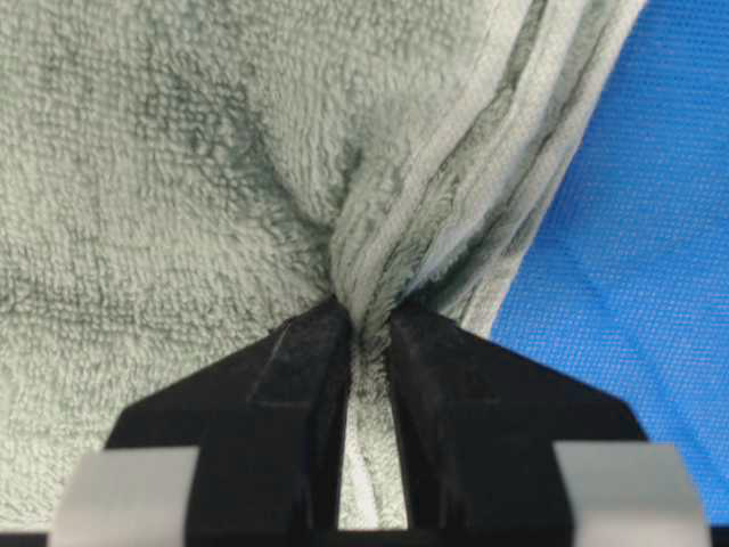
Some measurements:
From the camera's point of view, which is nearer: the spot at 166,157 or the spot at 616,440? spot at 616,440
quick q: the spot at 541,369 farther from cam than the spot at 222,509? Yes
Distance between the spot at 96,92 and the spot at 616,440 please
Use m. 0.097
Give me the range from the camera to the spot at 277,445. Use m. 0.086
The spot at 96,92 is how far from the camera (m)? 0.123
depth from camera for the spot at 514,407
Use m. 0.095
